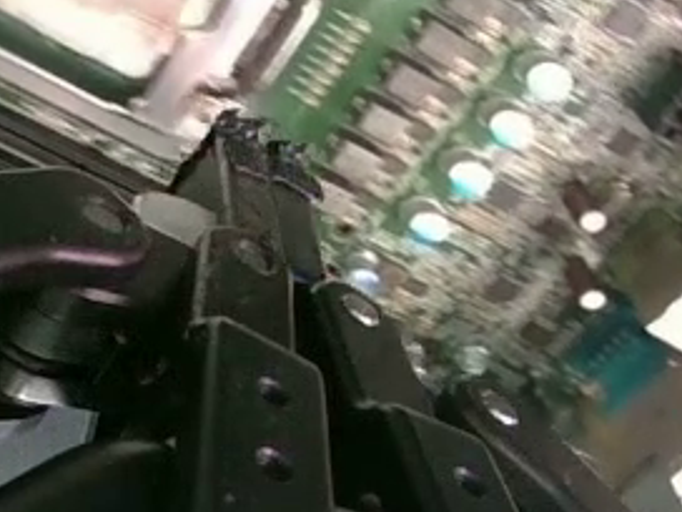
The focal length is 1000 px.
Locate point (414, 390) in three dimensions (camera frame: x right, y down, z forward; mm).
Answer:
(8, 15, 115)

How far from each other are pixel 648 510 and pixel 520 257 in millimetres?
64

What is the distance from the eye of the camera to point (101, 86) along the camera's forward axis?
0.205m

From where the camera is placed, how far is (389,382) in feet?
0.369

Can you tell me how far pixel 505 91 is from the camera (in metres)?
0.222

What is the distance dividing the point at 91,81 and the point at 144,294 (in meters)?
0.108

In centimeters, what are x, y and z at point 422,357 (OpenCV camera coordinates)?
(2.0, 2.6, 26.0)

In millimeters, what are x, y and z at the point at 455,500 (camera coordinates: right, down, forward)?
(10, 22, 92)

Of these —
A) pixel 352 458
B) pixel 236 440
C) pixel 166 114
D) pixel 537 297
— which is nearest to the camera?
pixel 236 440

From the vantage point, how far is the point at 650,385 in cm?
25.5

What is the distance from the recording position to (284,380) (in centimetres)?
9.5

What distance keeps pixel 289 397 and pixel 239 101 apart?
0.128 m

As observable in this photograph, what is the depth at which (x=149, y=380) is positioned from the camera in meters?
0.104

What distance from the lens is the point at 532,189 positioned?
23.6cm

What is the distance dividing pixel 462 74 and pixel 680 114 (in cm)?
4.5

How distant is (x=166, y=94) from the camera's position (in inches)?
8.11

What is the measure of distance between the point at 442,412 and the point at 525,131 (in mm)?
114

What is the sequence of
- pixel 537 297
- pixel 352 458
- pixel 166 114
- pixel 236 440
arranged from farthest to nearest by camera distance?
1. pixel 537 297
2. pixel 166 114
3. pixel 352 458
4. pixel 236 440

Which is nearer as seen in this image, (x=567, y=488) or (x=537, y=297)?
(x=567, y=488)

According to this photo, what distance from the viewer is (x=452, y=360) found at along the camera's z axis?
26.2 cm

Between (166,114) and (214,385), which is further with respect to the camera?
(166,114)

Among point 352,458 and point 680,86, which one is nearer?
point 352,458
